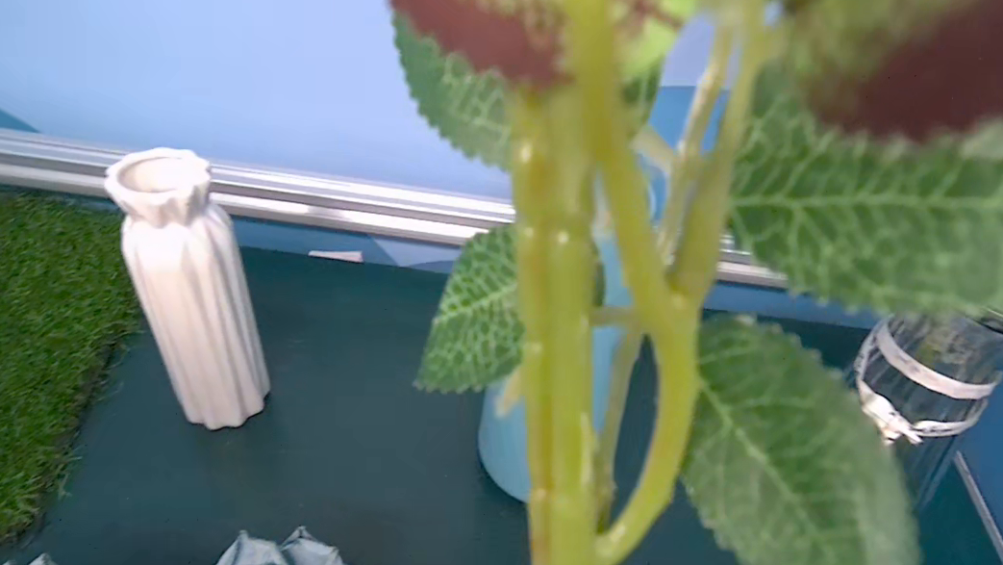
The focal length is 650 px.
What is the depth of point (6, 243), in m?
0.564
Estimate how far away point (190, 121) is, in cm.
53.7
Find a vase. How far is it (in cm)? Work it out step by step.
Pixel: (181, 249)
Edges: (148, 151), (239, 424)
Size in pixels = sqrt((239 - 148)**2 + (424 - 151)**2) = 288 px
True size ~ 17.4 cm
Distance = focal length * true size / size in pixels = 650 * 17.4 / 288 = 39.3 cm
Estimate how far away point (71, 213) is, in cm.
59.6
